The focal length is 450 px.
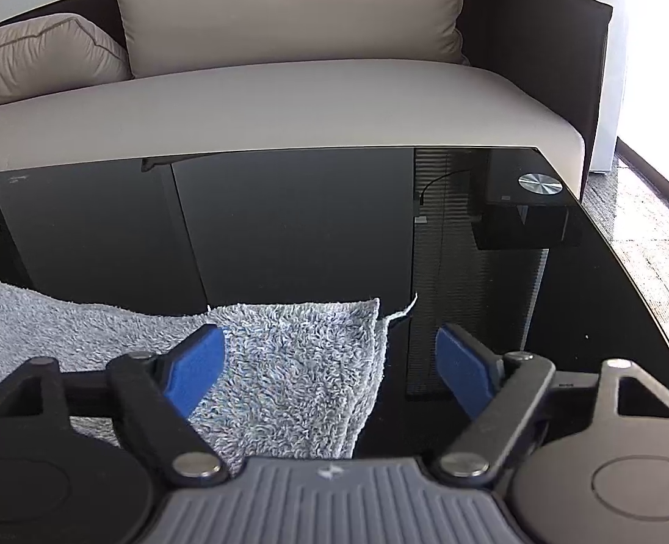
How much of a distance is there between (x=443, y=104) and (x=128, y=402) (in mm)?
713

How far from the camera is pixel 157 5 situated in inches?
38.81

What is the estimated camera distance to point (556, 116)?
65.6 cm

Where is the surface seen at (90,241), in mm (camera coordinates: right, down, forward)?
(-192, -20, 322)

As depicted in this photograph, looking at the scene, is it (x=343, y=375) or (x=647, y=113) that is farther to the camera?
(x=647, y=113)

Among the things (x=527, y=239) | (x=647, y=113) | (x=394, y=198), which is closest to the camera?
(x=527, y=239)

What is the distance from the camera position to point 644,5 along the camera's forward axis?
1029 millimetres

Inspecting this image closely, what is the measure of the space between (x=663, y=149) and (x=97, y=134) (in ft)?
5.36

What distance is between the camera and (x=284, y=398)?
0.20m

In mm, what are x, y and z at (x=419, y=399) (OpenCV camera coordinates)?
(37, 57, 195)

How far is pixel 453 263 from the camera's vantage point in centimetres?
27.4

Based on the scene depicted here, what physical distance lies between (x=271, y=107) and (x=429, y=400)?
0.63m

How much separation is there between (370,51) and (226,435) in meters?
1.06

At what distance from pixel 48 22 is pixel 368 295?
4.117ft

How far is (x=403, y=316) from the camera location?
240 mm

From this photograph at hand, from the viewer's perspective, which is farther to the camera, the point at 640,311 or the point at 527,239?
the point at 527,239

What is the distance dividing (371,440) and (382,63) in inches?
37.30

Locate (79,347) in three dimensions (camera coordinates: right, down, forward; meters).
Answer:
(-0.141, 0.045, 0.223)

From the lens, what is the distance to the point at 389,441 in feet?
0.59

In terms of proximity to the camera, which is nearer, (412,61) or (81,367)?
(81,367)

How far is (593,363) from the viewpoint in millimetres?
195

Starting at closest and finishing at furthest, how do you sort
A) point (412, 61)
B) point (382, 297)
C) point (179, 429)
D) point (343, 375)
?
point (179, 429) → point (343, 375) → point (382, 297) → point (412, 61)

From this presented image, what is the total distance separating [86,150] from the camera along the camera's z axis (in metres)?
0.61
